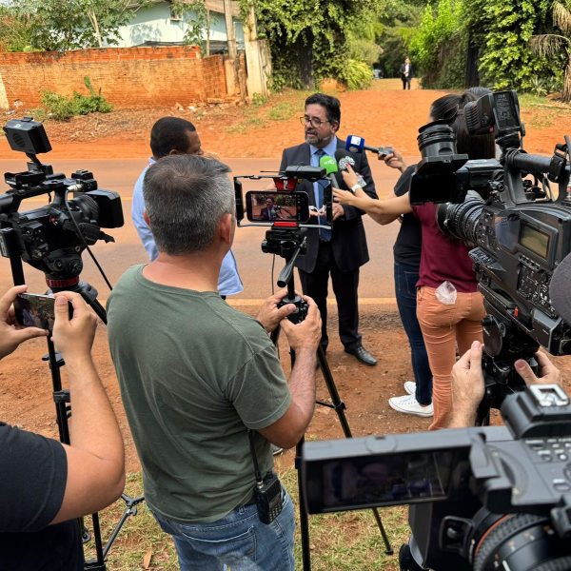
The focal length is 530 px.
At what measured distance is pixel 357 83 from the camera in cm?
1738

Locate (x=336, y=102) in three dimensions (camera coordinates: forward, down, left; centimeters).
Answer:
(366, -127, -35)

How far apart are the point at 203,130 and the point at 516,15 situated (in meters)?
8.87

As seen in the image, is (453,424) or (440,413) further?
(440,413)

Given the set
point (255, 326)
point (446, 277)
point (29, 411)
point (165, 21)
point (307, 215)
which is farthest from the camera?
point (165, 21)

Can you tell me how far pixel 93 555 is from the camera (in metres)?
2.51

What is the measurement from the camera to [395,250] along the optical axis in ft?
10.2

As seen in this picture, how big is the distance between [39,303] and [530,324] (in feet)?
4.77

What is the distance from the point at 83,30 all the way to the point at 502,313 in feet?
63.3

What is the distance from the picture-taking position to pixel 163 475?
1.61 metres

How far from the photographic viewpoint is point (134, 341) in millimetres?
1453

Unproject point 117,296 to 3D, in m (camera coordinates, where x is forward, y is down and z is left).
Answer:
(1.54, 0.03, 0.49)

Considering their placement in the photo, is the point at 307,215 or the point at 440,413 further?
the point at 440,413

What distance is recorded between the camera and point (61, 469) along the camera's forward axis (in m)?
1.09

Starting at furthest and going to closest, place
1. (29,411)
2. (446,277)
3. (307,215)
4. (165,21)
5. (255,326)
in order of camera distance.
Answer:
(165,21), (29,411), (446,277), (307,215), (255,326)

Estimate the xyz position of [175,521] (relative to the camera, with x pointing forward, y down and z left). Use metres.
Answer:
(1.63, 0.73, 0.34)

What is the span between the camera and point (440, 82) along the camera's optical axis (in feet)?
63.5

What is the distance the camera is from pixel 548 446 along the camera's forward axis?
824 mm

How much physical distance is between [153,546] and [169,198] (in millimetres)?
1870

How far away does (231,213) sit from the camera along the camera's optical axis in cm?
152

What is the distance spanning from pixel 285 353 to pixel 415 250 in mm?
1525

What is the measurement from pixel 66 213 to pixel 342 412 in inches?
55.9

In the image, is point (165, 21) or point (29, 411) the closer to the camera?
point (29, 411)
